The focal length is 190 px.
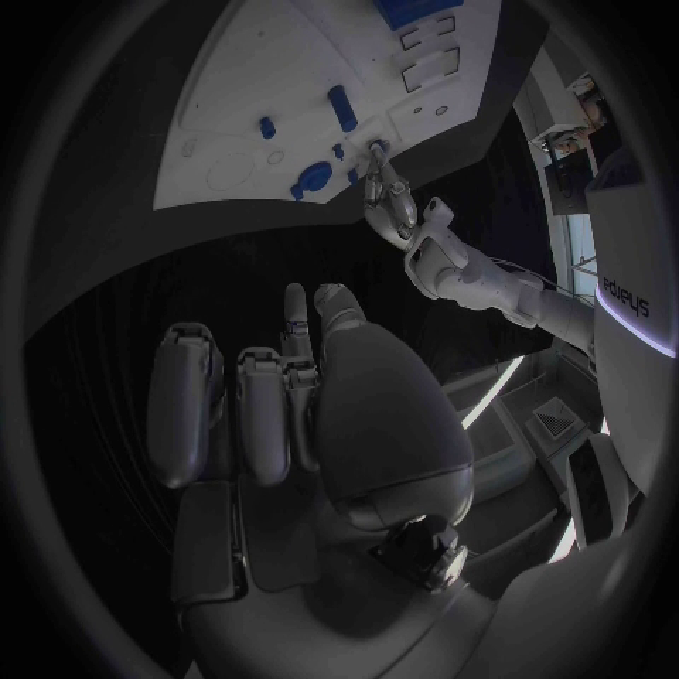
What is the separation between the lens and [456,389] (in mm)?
2548

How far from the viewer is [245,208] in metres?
0.289

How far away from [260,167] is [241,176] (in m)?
0.028

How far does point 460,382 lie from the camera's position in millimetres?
2522

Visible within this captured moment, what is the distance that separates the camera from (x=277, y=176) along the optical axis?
0.804 feet

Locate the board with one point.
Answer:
[241, 101]

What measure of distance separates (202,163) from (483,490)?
2.617 meters

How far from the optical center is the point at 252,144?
159mm

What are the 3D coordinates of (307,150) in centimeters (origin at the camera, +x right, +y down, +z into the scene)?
(-3.9, -21.5, 21.8)

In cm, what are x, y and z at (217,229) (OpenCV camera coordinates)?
(-22.5, -16.6, 29.7)

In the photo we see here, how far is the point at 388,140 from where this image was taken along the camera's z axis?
0.250 m

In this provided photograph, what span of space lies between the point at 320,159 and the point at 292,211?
0.575 feet

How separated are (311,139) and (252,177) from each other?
0.092m

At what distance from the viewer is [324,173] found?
27.5 centimetres

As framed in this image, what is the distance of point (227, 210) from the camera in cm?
26.1
